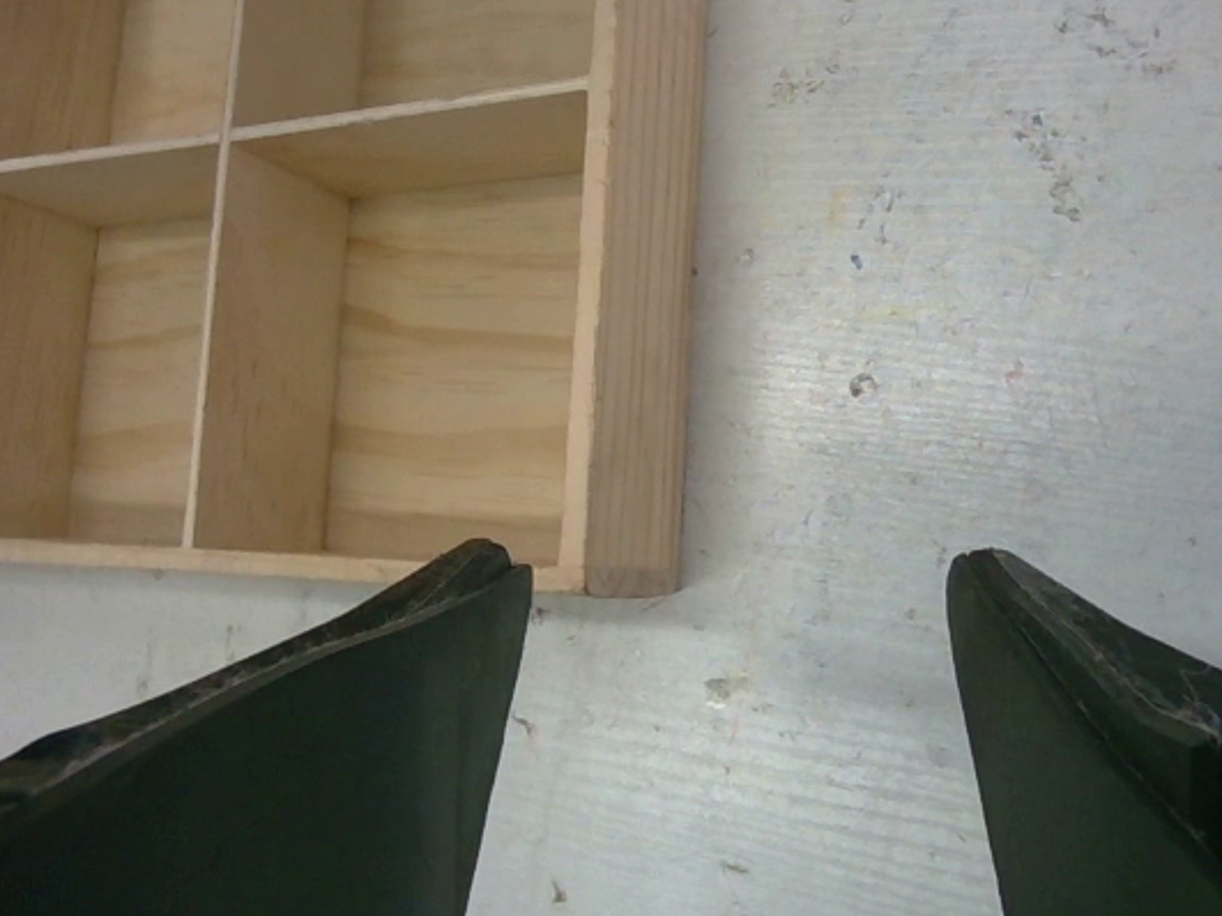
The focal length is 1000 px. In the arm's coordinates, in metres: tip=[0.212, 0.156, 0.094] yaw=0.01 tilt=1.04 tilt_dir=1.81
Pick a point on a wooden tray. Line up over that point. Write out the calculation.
Wooden tray: pixel (240, 150)
Where the gripper would land: (878, 561)
Offset right in the picture ~ -0.158 m
Offset up in the picture ~ 0.107 m
Picture right, in the arm's axes = (cos(yaw), sin(yaw)) = (cos(0.01), sin(0.01)) = (1.000, 0.010)
Picture up, in the arm's axes = (-sin(yaw), cos(yaw)) = (-0.010, 1.000)
Move = offset right * picture right + offset up * picture up = -0.158 * (1.000, 0.010) + 0.107 * (-0.010, 1.000) = (-0.159, 0.105) m
New position = tip + move = (0.212, 0.156) + (-0.159, 0.105) = (0.053, 0.261) m
Length of the move = sqrt((-0.159)**2 + 0.105**2) = 0.191 m
Lined up before the move (within 0.02 m)? 0.191 >= 0.02, so no
